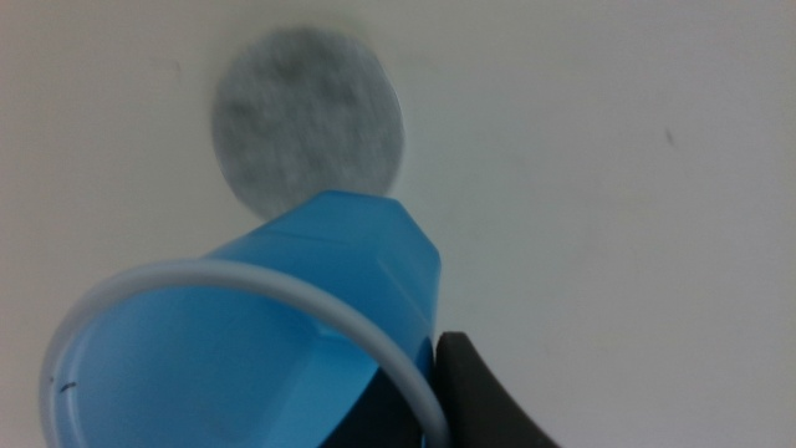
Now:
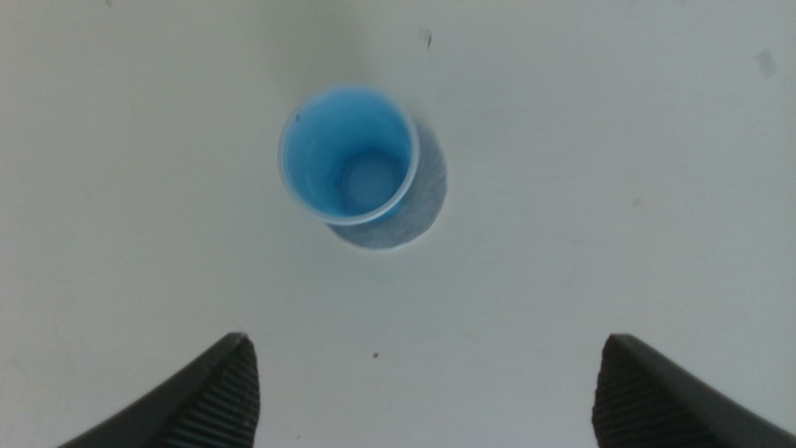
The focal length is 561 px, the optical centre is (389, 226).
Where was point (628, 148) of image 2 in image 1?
[657, 54]
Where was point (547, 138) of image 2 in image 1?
[541, 48]
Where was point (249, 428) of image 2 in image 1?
on the gripper
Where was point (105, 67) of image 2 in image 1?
out of view
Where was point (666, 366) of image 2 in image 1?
on the gripper
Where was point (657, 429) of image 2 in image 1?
on the gripper
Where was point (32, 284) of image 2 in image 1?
out of view
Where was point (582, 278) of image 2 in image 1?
[594, 244]
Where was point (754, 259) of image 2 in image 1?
out of view
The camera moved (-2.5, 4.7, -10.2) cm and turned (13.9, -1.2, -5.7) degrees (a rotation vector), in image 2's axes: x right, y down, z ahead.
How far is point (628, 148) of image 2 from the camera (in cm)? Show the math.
Match in image 1: (657, 54)
Lens distortion: small
Corrected for the turn = (657, 54) rotated by (-13.9, 1.2, 5.7) degrees = (670, 221)
Disparity in y = 221 - 148 = 73 px
Pixels from centre = 221 - 226 = -5 px
Depth = (focal length · move down - pixels from centre · move ahead) / disparity = (561 · 4.7 - (-5) · (-10.2)) / 73 = (2636.7 - 51) / 73 = 2585.7 / 73 = 35.4 cm
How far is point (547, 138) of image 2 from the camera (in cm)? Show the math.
Match in image 1: (541, 48)
Lens distortion: small
Corrected for the turn = (541, 48) rotated by (-13.9, 1.2, 5.7) degrees = (557, 205)
Disparity in y = 205 - 138 = 67 px
Pixels from centre = 205 - 226 = -21 px
Depth = (focal length · move down - pixels from centre · move ahead) / disparity = (561 · 4.7 - (-21) · (-10.2)) / 67 = (2636.7 - 214.2) / 67 = 2422.5 / 67 = 36.2 cm
